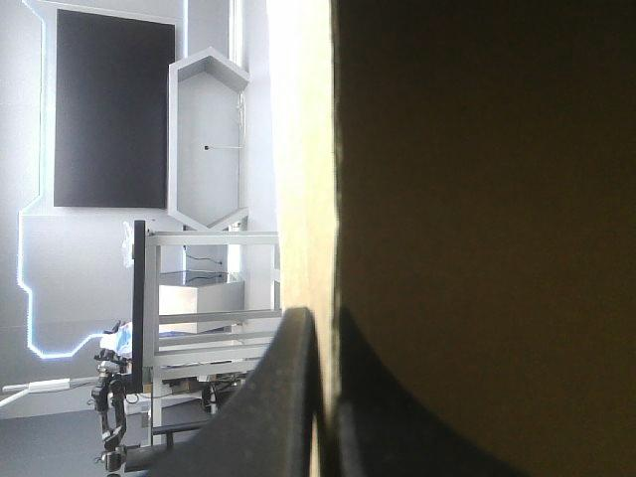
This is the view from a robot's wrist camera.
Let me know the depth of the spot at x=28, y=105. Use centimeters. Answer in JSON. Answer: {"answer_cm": 381.0}
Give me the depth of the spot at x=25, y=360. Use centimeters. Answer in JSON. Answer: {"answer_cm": 370.7}
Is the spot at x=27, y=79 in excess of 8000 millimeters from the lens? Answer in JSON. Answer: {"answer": false}
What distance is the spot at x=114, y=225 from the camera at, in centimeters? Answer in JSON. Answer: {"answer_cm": 384.0}
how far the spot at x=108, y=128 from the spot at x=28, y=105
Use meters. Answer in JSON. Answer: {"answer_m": 0.602}
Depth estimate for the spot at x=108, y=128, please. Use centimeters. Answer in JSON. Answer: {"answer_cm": 390.1}
